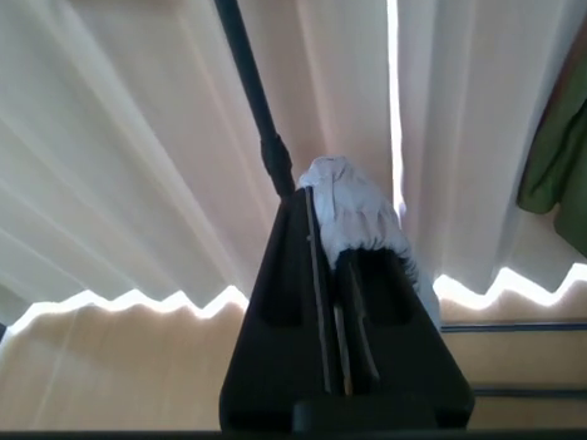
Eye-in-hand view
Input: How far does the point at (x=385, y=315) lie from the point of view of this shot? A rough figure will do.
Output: Approximately 0.09 m
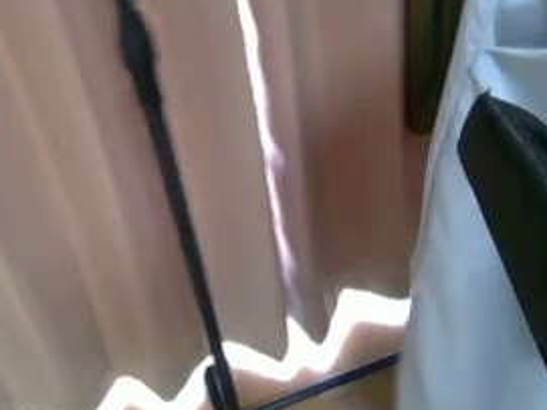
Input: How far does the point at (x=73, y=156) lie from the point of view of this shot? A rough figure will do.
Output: Approximately 0.85 m
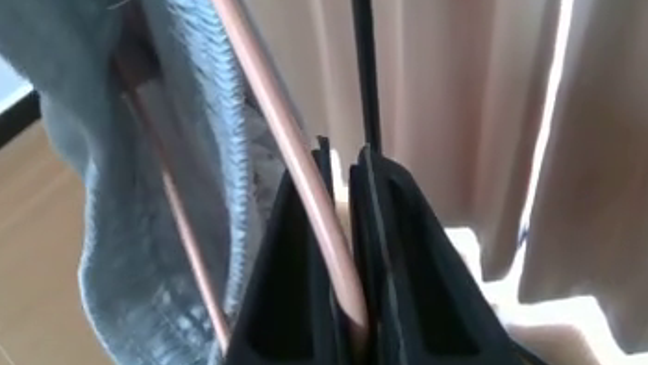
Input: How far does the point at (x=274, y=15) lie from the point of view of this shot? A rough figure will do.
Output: Approximately 1.01 m
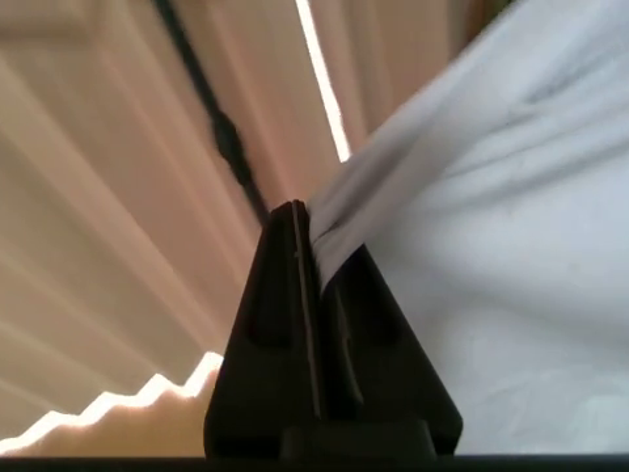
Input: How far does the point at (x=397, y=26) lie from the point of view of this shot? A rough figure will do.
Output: Approximately 0.67 m
